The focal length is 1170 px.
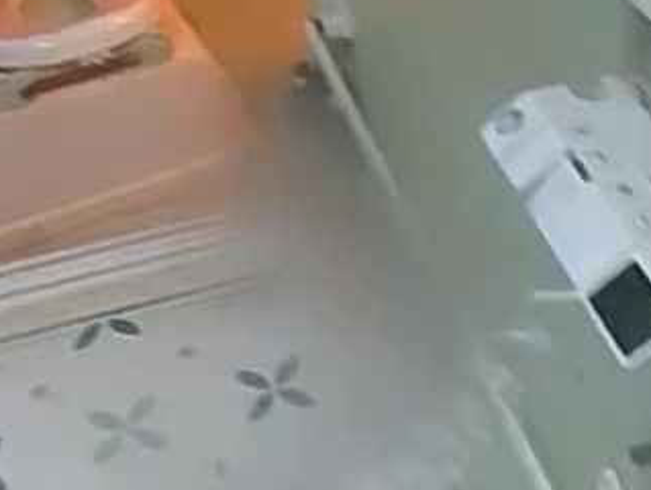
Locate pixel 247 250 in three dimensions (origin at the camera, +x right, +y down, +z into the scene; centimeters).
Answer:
(-10.6, 0.6, 161.8)

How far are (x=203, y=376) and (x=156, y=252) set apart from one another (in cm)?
18.9

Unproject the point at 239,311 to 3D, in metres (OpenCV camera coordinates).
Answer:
(-0.115, 0.087, 1.592)

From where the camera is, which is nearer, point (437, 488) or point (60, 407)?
point (437, 488)

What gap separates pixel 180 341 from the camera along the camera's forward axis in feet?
5.155

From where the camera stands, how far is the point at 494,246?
155.7 centimetres

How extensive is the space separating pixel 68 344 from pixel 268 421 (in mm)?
294

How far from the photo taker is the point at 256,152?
1621 mm

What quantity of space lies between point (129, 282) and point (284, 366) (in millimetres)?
245

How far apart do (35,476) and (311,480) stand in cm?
34.0

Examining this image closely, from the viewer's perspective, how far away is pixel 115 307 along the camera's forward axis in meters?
1.587

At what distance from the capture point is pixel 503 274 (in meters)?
1.533

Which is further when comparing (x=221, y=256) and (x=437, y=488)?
(x=221, y=256)

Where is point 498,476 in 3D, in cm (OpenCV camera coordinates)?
(19.7, 26.0, 135.5)

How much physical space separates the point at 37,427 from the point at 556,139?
1057 mm

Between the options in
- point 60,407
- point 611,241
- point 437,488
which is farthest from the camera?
point 60,407

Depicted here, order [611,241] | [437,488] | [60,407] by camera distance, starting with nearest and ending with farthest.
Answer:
[611,241] < [437,488] < [60,407]

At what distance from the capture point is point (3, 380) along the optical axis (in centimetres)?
154.3

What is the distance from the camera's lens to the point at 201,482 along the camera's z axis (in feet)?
4.805

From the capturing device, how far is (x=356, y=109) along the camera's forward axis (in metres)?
1.491

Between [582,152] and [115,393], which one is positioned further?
[115,393]

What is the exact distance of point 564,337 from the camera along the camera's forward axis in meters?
1.364

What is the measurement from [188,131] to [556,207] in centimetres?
103.3
